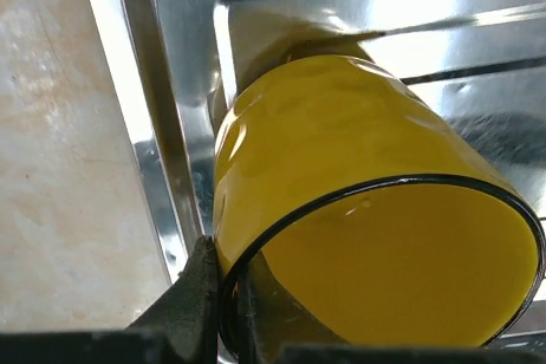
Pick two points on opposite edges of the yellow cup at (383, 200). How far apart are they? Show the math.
Real size ≈ 8.3 cm
Opposite edges: (215, 195), (529, 206)
Apparent size = √((529 - 215)² + (206 - 195)²) = 314 px
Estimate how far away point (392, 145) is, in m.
0.11
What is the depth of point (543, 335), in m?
0.29
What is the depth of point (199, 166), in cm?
20.6
